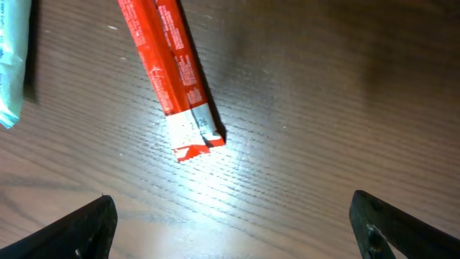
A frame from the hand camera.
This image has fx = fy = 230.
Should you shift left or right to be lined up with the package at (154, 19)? left
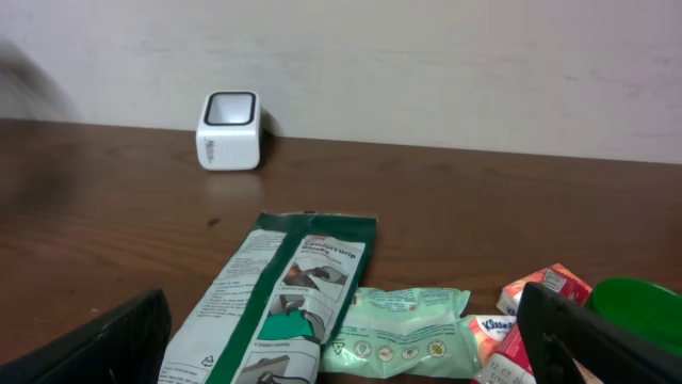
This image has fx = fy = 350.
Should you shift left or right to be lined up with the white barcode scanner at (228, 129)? left
